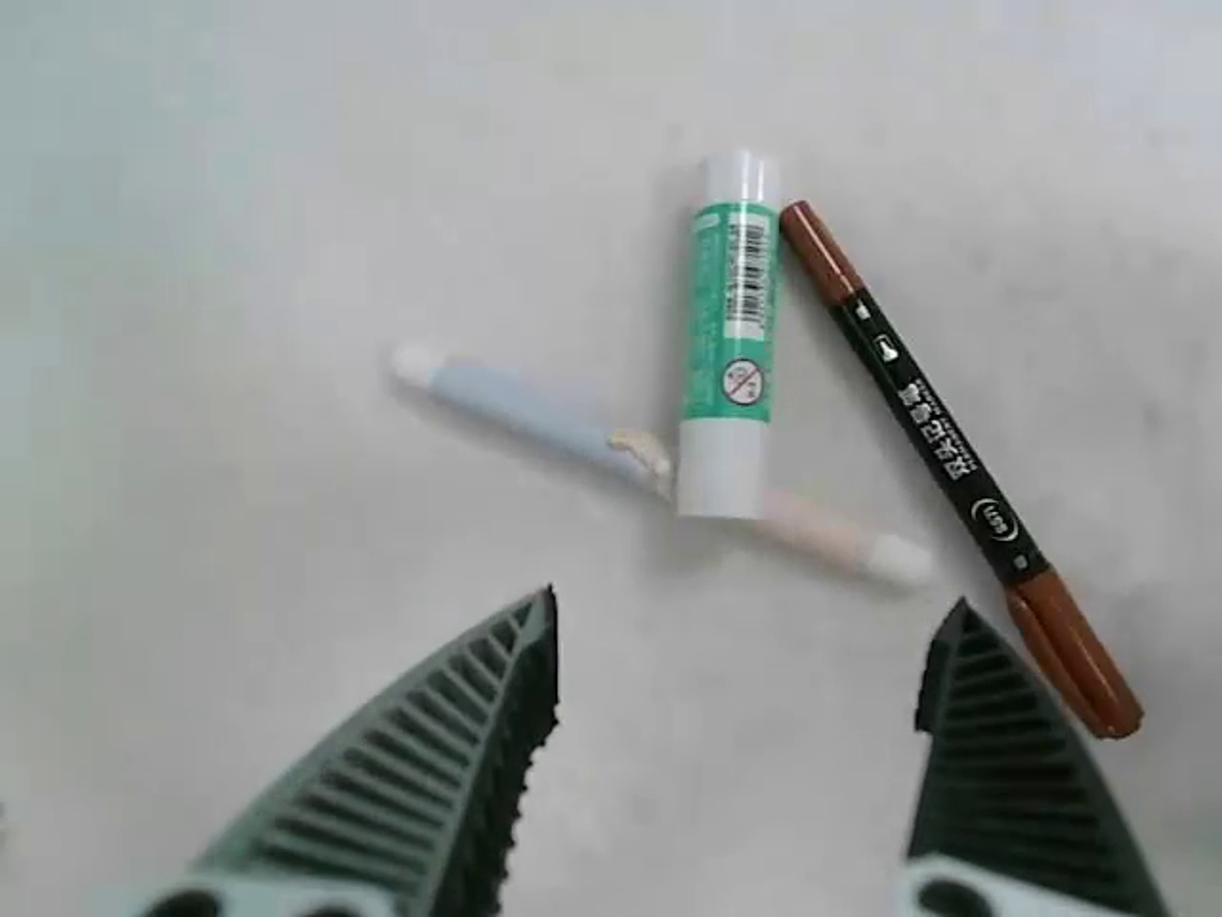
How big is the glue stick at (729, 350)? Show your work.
Physical size ≈ 8.9 cm
Endpoints: (719, 517), (743, 151)
Apparent size = sqrt((743 - 719)^2 + (517 - 151)^2) = 367 px
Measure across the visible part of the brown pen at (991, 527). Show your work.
Physical size ≈ 14.5 cm
Endpoints: (791, 204), (1121, 737)
Apparent size = sqrt((1121 - 791)^2 + (737 - 204)^2) = 627 px
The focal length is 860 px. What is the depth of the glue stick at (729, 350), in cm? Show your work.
Distance = focal length * physical size / apparent size = 860 * 8.9 / 367 = 20.9 cm
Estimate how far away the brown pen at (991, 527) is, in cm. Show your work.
Distance = focal length * physical size / apparent size = 860 * 14.5 / 627 = 19.9 cm
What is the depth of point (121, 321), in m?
0.256
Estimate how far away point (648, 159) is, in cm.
21.9
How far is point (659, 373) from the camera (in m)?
0.222
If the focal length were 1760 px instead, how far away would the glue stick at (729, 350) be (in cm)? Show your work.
Distance = focal length * physical size / apparent size = 1760 * 8.9 / 367 = 42.7 cm
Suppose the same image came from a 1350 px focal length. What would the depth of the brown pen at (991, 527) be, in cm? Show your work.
Distance = focal length * physical size / apparent size = 1350 * 14.5 / 627 = 31.2 cm
